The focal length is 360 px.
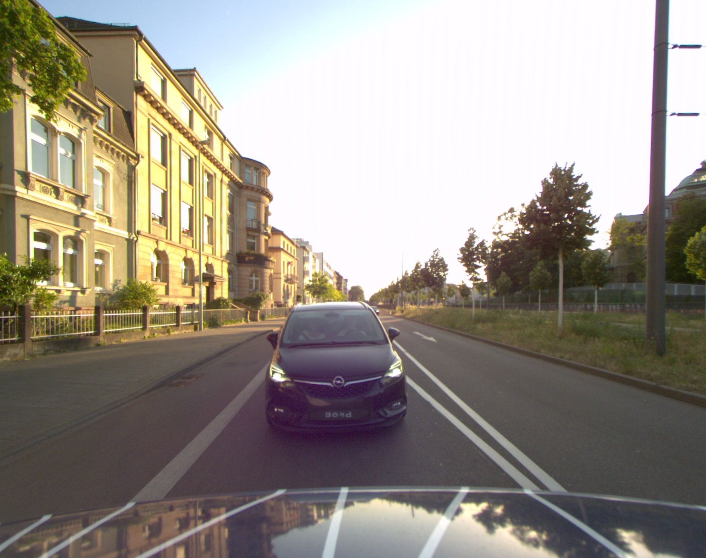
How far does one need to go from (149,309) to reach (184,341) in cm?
219

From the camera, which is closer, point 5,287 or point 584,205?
point 5,287

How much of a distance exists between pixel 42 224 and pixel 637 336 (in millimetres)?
19432

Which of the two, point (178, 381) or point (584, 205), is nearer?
point (178, 381)

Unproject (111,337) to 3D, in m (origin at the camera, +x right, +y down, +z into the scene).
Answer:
(-8.76, 2.14, 12.56)

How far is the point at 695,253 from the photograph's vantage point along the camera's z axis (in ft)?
72.9

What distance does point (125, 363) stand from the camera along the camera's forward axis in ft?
30.5

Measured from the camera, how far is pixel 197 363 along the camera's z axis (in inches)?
385

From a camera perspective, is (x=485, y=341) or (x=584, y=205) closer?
(x=584, y=205)

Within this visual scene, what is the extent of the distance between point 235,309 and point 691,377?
25.8 meters

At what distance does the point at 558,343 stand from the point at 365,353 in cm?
957

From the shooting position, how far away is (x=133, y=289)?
18.8 m

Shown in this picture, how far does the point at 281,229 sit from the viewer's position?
182ft

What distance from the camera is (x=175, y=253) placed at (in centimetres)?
2370

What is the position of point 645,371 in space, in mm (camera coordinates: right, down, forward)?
(5503, 1755, 6708)

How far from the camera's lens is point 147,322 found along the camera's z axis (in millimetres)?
14196

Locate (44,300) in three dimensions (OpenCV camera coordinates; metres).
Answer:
(-9.45, 0.67, 10.64)

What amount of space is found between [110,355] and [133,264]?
10128 mm

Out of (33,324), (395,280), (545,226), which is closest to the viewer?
(33,324)

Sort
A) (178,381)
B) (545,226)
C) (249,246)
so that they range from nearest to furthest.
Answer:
1. (178,381)
2. (545,226)
3. (249,246)

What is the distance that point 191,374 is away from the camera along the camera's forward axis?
28.9 feet

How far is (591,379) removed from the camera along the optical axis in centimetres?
700

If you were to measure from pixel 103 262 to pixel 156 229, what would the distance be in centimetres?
496
